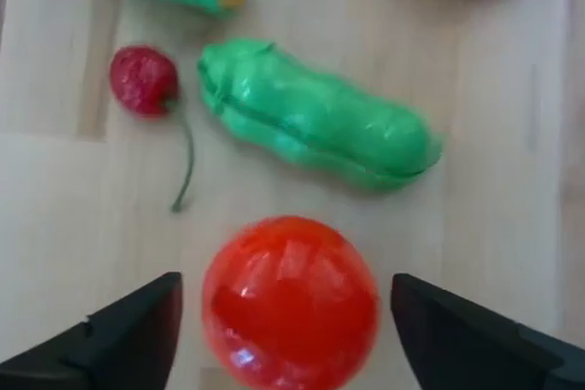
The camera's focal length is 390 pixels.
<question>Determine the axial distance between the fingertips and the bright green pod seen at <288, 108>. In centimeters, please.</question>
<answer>approximately 3 centimetres</answer>
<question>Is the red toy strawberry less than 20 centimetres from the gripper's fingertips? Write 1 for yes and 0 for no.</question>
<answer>1</answer>
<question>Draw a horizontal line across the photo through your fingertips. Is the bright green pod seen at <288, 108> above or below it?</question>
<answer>above</answer>
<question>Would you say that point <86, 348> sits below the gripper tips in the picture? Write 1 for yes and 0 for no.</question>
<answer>1</answer>
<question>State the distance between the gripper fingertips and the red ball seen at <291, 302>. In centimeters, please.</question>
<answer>approximately 1 centimetre</answer>
